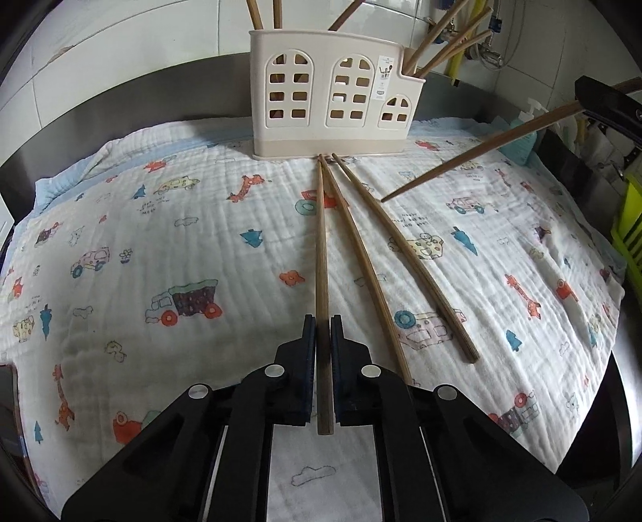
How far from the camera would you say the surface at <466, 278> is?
168 millimetres
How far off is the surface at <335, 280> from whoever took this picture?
158 millimetres
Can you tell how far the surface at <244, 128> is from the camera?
293 millimetres
